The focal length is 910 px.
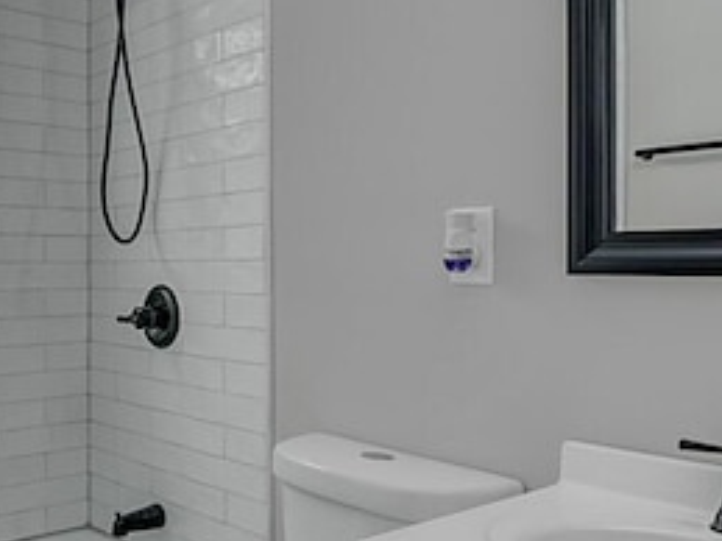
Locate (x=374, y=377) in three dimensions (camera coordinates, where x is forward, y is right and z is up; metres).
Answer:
(1.90, 0.02, -0.22)

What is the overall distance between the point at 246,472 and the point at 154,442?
15.6 inches

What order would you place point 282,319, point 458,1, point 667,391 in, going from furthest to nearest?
point 282,319, point 458,1, point 667,391

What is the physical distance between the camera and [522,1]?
1.64m

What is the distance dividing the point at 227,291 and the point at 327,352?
37 centimetres

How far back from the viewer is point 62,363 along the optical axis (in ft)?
8.66

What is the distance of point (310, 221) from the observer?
2018 millimetres

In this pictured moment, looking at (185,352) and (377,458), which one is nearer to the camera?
(377,458)

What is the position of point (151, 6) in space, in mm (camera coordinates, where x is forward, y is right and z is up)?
(2441, -580, 732)

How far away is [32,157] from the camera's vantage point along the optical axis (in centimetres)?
255

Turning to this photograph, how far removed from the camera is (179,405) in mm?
2368

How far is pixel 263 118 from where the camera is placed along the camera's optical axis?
2112mm

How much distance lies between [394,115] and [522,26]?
1.04 ft

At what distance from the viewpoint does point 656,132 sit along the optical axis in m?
1.49

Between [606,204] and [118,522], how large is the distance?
4.95ft

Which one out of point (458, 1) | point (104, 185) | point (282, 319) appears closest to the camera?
point (458, 1)

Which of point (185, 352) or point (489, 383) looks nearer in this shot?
point (489, 383)

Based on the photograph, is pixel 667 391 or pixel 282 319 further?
pixel 282 319

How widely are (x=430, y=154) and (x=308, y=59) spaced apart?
0.42 metres

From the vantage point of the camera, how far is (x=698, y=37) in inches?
57.0

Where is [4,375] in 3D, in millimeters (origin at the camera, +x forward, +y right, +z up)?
(2485, -1028, -304)

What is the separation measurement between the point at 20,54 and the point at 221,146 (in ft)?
2.55

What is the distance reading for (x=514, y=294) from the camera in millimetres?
1659
